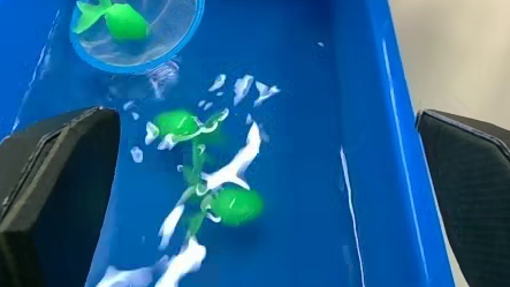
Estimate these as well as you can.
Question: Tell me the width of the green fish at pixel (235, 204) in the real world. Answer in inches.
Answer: 0.8 in

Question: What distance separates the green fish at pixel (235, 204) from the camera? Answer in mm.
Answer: 196 mm

